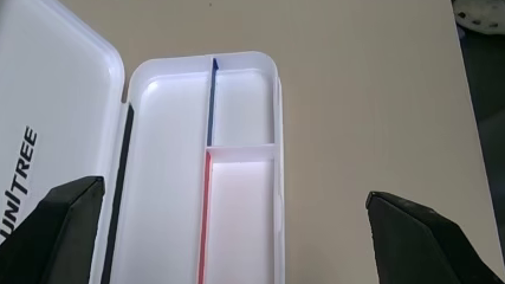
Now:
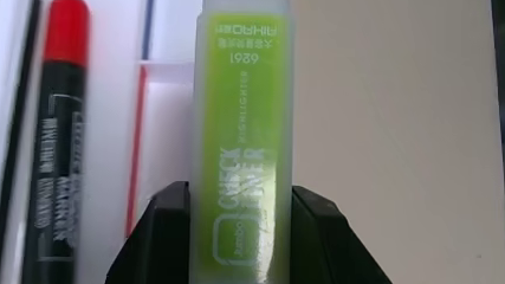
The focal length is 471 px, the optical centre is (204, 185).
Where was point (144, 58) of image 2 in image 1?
[209, 145]
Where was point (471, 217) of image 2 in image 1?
hidden
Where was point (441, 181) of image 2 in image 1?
hidden
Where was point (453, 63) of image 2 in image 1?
[442, 136]
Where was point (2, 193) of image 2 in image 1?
[108, 245]
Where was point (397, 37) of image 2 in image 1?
[397, 120]
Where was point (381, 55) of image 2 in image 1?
[385, 133]
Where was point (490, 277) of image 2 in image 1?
out of view
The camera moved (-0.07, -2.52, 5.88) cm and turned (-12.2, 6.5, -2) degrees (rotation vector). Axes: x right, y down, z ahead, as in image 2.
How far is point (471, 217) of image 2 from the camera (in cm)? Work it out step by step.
Match in image 1: hidden, so can't triangulate
Estimated depth: about 16.7 cm
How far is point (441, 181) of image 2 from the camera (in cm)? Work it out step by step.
Match in image 1: hidden, so can't triangulate
Estimated depth: about 17.1 cm
